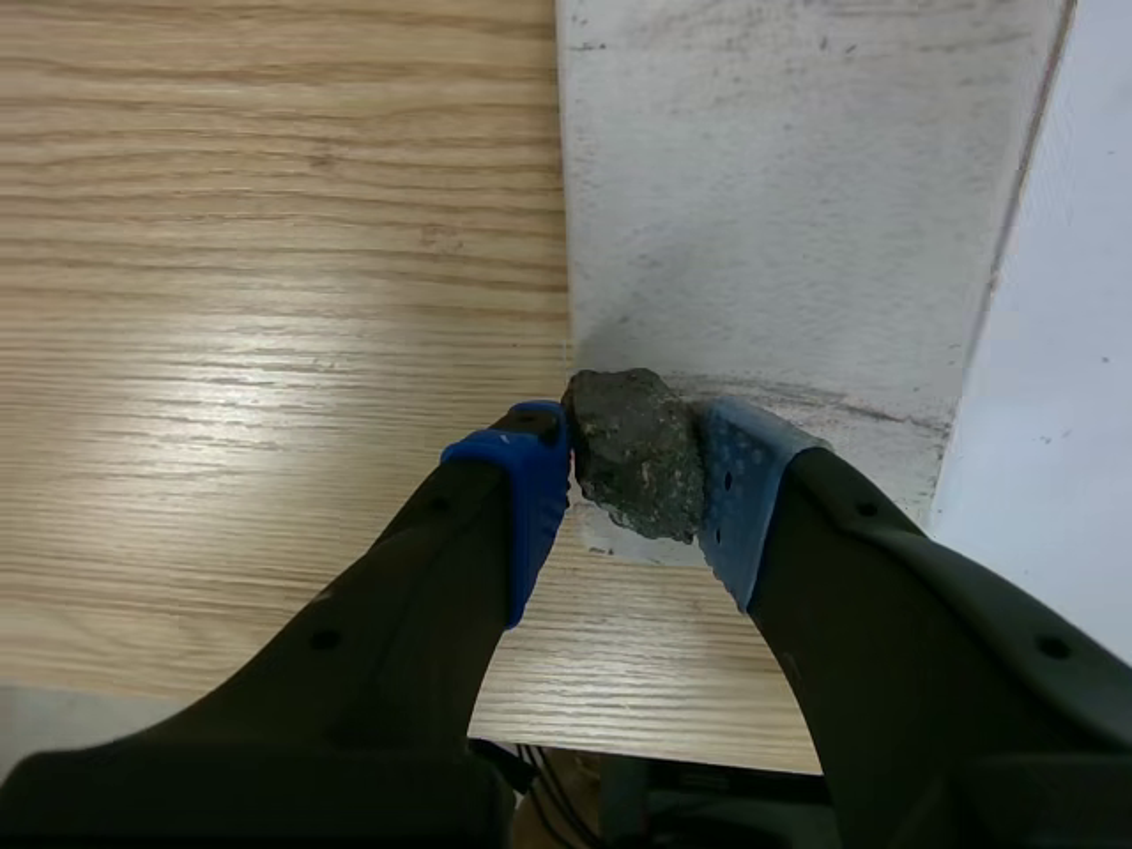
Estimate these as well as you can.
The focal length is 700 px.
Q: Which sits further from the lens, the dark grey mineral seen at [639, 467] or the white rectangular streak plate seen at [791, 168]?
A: dark grey mineral
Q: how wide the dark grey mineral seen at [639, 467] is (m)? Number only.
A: 0.023
